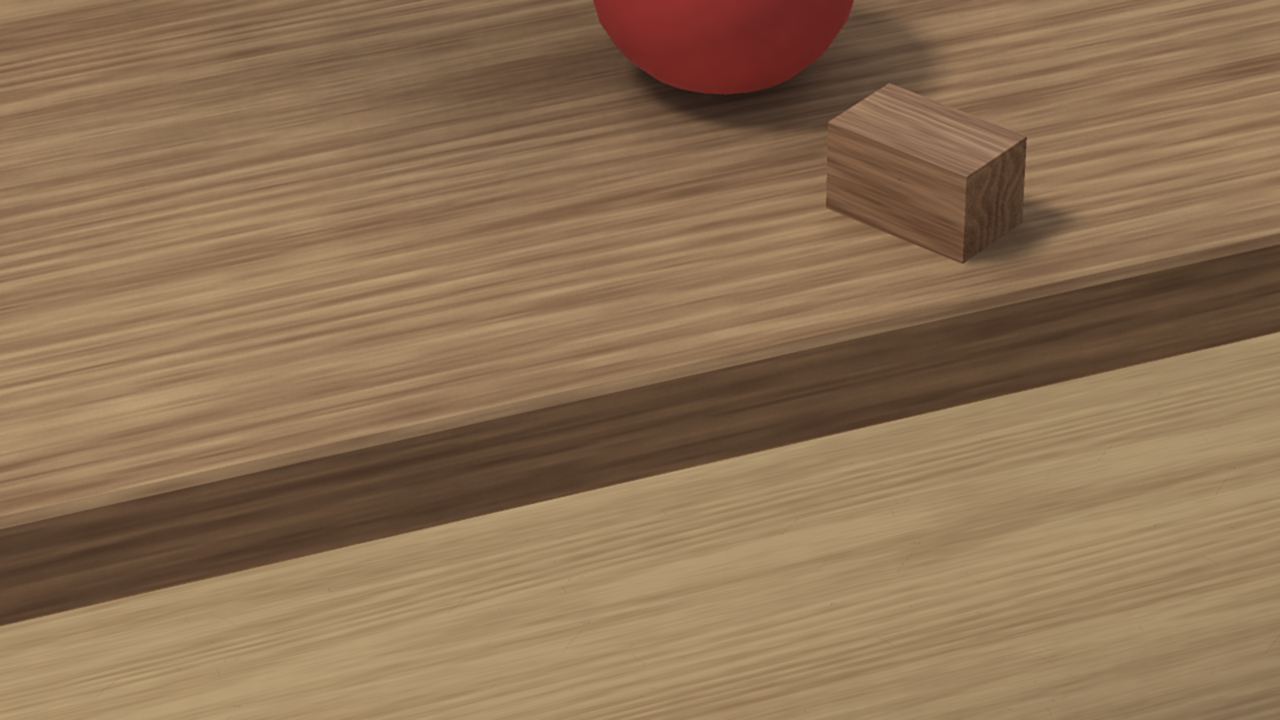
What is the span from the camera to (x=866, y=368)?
3.460 feet

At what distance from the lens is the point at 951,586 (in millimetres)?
2254

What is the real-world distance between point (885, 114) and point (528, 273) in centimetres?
9.8

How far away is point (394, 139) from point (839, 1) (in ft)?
0.393

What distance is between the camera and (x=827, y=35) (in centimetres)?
112.5

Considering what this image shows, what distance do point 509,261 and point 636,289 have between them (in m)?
0.034

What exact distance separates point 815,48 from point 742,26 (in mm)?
26

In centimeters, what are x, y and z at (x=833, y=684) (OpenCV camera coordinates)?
(9.7, 16.2, 218.4)

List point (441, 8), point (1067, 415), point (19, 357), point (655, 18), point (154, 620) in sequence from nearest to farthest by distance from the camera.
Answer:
point (19, 357) < point (655, 18) < point (441, 8) < point (154, 620) < point (1067, 415)

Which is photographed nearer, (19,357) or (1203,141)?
(19,357)

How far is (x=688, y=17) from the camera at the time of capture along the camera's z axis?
110.6cm

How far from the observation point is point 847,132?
42.49 inches

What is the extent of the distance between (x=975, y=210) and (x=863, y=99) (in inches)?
3.27

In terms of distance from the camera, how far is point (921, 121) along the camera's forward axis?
1.082 metres

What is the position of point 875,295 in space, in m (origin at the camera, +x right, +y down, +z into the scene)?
(0.057, -0.016, 1.061)

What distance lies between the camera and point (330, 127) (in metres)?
1.130

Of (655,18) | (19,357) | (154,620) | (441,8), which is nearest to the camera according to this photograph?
(19,357)

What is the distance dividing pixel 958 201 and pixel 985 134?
2.2cm

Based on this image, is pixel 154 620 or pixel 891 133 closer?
pixel 891 133

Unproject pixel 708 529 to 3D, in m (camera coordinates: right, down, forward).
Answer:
(0.036, 0.089, 2.297)

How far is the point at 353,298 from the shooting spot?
1061 millimetres

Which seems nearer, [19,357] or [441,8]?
[19,357]

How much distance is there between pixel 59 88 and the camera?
1.148 meters
